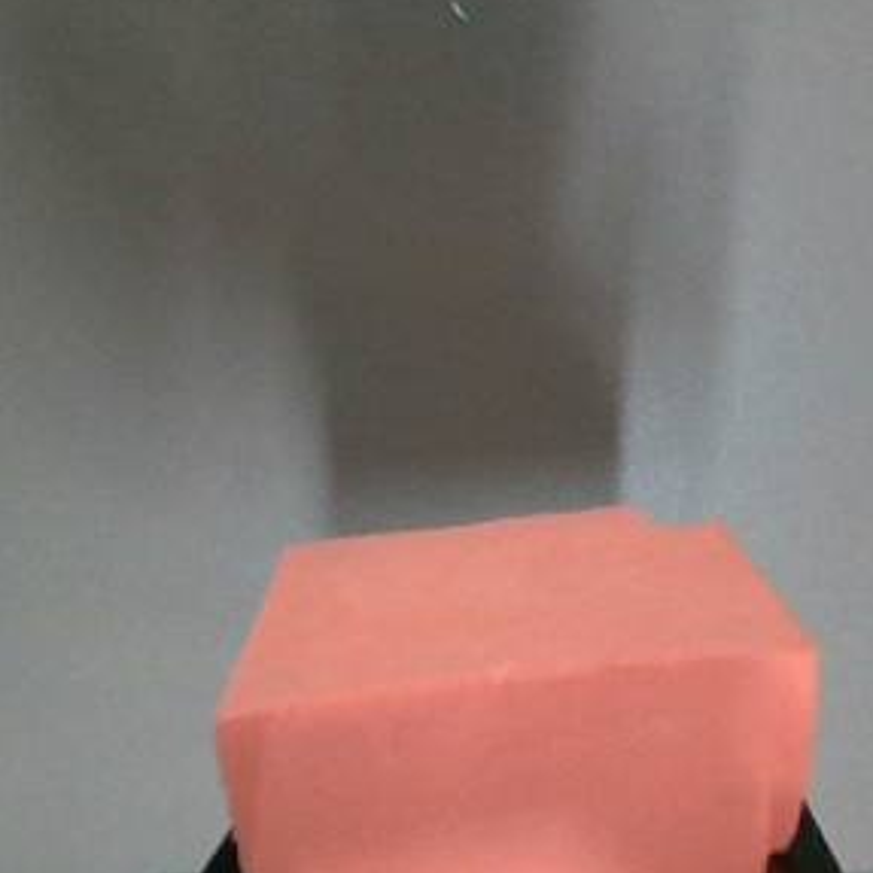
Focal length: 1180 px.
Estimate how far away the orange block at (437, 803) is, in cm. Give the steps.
Physical span ≈ 6.0 cm
Edges: (229, 803), (801, 803)
Span in pixels = 801 − 229 = 572 px
Distance from the camera = focal length × physical span ÷ span in pixels = 1180 × 6.0 ÷ 572 = 12.4 cm
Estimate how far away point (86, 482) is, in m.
0.24
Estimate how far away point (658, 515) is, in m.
0.26
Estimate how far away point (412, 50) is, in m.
0.23
